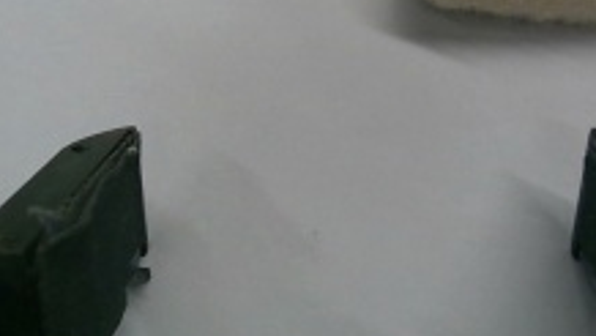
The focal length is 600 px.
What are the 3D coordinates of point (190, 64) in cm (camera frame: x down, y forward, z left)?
(-2.3, 13.0, 2.4)

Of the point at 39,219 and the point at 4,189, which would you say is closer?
the point at 39,219

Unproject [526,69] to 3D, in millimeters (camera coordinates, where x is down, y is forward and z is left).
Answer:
(-22, 131, -51)

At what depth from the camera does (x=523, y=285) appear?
0.366ft

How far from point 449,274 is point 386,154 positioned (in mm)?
27

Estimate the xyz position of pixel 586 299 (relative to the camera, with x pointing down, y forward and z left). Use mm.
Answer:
(24, 111, -54)

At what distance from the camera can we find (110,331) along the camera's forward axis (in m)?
0.080

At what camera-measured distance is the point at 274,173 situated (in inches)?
4.72

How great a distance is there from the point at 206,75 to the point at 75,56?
30 mm

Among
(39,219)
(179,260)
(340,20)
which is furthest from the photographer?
(340,20)

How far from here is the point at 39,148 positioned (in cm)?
12.2

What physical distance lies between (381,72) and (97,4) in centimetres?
6.7

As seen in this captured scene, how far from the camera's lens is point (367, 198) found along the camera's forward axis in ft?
0.387

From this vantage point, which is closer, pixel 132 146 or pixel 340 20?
pixel 132 146

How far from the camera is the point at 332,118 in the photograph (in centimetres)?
12.5

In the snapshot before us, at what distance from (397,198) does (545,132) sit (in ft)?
0.118

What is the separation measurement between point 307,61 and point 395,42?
0.021 metres

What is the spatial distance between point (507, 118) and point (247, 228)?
60mm

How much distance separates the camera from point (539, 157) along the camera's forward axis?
12.2 cm

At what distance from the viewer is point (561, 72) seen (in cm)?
13.0

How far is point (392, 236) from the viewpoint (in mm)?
115

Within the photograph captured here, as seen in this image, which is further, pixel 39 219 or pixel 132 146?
pixel 132 146

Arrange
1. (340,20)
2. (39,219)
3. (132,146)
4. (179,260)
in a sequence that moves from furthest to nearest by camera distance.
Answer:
(340,20)
(179,260)
(132,146)
(39,219)
